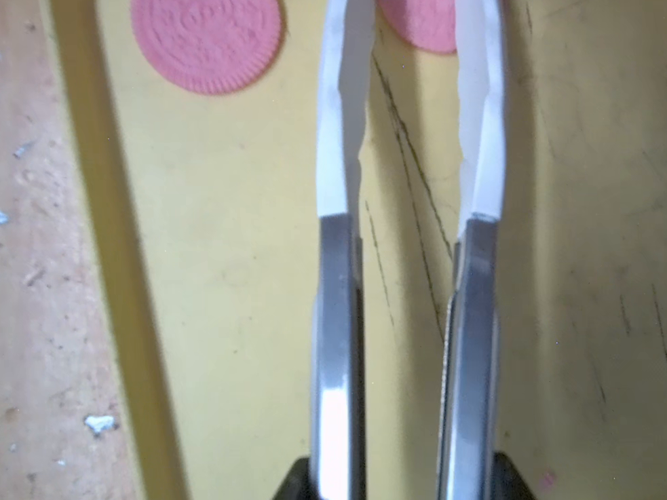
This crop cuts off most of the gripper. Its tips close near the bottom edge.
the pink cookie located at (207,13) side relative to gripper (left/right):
left
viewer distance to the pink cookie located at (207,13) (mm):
137
